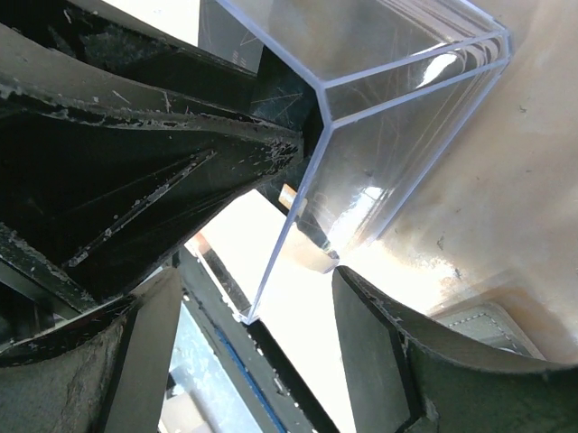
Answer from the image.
Prompt: Distance from camera to the point at (423, 354): does it exceed 200 millimeters? Yes or no?
Response: no

Prompt: Relative to the point at (146, 391), how far back does the point at (290, 124) sit?
Response: 27 millimeters

Prompt: Is the point at (30, 158) set back farther from the camera than the point at (207, 183)? Yes or no?
Response: no

Prompt: the depth at the point at (255, 76)?
Response: 130 millimeters

